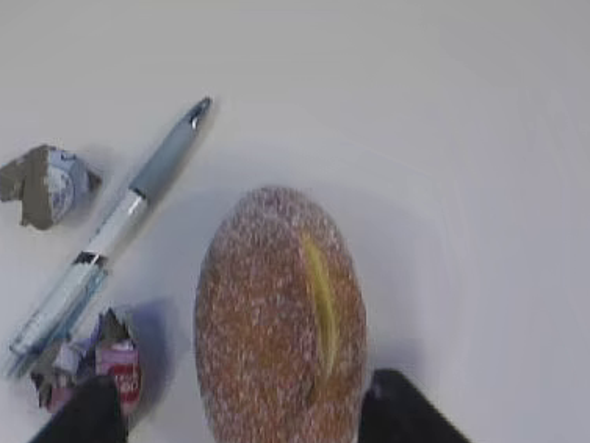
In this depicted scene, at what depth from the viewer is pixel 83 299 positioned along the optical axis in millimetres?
322

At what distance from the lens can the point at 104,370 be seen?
28.8 centimetres

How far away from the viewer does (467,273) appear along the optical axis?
12.64 inches

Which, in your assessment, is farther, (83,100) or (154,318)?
(83,100)

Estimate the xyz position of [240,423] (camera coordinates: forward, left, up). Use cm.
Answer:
(25.5, 1.8, -6.7)

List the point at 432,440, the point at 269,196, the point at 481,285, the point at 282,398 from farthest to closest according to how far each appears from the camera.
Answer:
the point at 481,285
the point at 269,196
the point at 282,398
the point at 432,440

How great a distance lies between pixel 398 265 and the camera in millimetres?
324

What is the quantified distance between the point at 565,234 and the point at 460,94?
0.075 m

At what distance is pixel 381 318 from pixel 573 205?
9.3cm

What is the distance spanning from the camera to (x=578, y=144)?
336 mm

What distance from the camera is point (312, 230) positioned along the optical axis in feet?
0.909

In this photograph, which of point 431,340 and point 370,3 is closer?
point 431,340

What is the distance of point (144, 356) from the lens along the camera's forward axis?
1.040ft

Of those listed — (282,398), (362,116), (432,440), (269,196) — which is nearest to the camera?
(432,440)

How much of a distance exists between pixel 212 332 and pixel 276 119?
0.410ft

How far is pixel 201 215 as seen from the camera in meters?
0.336

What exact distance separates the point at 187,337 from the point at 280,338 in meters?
0.077

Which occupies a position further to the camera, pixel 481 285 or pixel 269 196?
pixel 481 285

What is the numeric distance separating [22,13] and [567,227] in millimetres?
274

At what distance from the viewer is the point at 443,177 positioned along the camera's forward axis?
33.5 centimetres

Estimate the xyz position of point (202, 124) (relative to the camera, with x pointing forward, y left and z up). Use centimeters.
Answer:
(34.7, 4.2, 4.4)

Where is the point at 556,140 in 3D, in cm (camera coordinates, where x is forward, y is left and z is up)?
(33.8, -11.1, 3.5)

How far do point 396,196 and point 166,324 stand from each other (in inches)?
4.43
